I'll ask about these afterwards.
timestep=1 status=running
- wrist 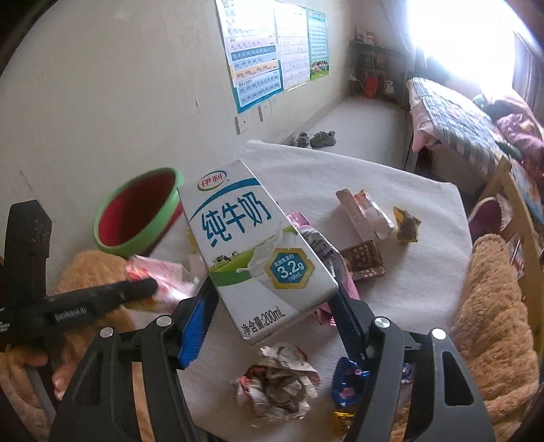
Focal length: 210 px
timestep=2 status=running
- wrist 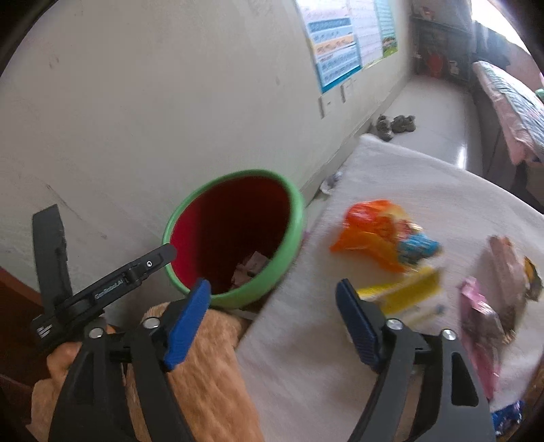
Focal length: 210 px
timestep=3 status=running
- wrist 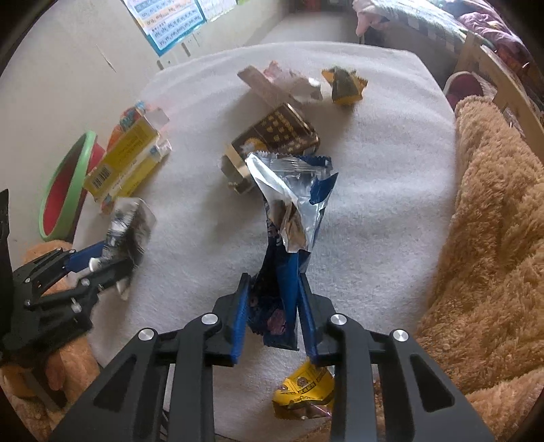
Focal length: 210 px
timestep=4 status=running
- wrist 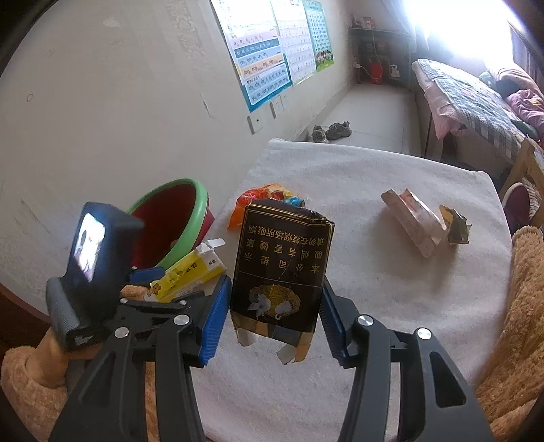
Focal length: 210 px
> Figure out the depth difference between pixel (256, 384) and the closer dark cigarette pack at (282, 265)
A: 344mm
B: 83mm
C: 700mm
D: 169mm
B: 83mm
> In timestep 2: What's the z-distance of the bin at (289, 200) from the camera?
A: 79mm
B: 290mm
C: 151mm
B: 290mm
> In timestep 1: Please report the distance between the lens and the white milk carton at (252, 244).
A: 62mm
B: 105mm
B: 105mm
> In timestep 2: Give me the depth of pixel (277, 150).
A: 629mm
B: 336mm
A: 629mm
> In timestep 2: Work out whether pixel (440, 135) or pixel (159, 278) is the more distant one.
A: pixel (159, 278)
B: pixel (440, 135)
B: pixel (440, 135)
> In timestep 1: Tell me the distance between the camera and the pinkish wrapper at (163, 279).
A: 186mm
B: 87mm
A: 186mm
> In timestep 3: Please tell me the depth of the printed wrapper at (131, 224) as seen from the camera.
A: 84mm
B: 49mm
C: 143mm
C: 143mm
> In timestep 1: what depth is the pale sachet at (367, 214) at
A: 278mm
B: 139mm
A: 278mm
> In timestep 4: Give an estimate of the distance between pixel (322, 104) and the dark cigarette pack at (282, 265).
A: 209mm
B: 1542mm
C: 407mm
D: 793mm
B: 1542mm
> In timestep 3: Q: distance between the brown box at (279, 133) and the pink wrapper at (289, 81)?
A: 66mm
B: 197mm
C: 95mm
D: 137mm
A: 66mm
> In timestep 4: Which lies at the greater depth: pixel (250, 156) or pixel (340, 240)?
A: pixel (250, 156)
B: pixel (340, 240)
A: pixel (250, 156)
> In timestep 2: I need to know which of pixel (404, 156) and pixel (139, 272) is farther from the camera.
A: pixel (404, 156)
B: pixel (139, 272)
A: pixel (404, 156)
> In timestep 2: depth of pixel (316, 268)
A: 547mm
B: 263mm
B: 263mm
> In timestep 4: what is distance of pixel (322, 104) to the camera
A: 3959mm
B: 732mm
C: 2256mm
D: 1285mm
D: 1285mm
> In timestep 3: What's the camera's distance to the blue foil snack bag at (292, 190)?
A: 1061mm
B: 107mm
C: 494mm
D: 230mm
B: 107mm
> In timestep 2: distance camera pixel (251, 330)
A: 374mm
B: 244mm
B: 244mm
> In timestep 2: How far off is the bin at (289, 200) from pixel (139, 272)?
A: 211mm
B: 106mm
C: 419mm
A: 211mm
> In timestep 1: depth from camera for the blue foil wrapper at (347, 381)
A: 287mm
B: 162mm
B: 162mm
